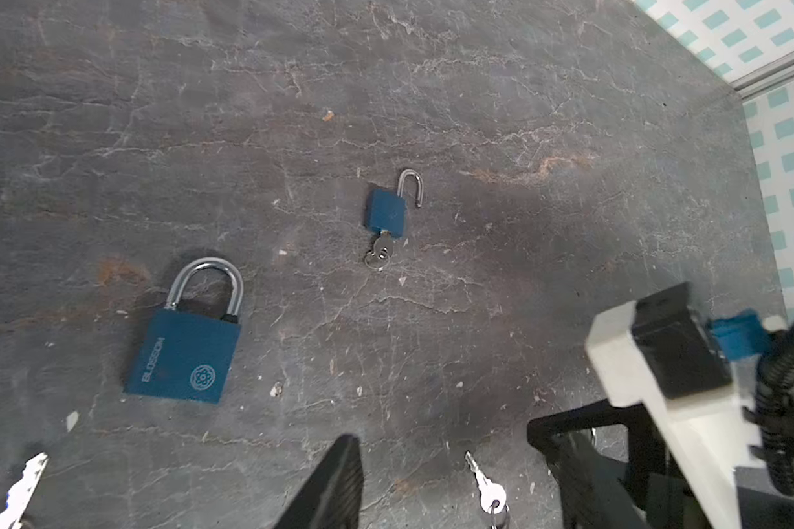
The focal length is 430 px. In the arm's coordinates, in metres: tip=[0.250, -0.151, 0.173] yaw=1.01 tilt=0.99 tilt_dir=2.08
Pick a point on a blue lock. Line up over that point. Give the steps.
Blue lock: pixel (387, 210)
Spot straight below the gripper: (260, 420)
Error right in the image ≈ 0.058 m
Error up in the image ≈ 0.114 m
Image right, in the arm's axes = (cos(yaw), sin(yaw)) = (cos(1.01), sin(1.01)) = (0.532, 0.847)
Image up, in the arm's axes = (-sin(yaw), cos(yaw)) = (-0.847, 0.532)
Move = error right * image right + error up * image up = 0.058 * (0.532, 0.847) + 0.114 * (-0.847, 0.532) = (-0.066, 0.110) m
New position = tip + move = (0.250, -0.151) + (-0.066, 0.110) = (0.184, -0.041) m
Distance to move = sqrt((-0.066)^2 + 0.110^2) = 0.128 m
Lined up already (within 0.02 m)? 0.128 >= 0.02, so no
